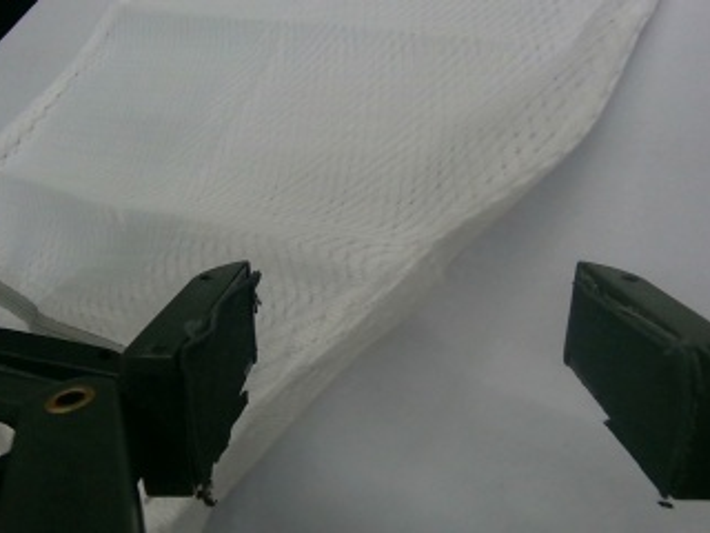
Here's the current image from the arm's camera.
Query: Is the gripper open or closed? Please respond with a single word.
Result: Open
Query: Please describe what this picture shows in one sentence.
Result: The picture shows a white mesh-like fabric lying on a plain pale surface, with the two dark, worn jaws of a gripper visible on either side.
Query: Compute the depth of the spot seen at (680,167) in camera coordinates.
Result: 171 millimeters
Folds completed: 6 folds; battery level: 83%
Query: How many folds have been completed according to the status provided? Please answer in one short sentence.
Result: According to the status, 6 folds have been completed.
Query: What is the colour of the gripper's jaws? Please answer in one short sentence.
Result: The gripper's jaws are black.
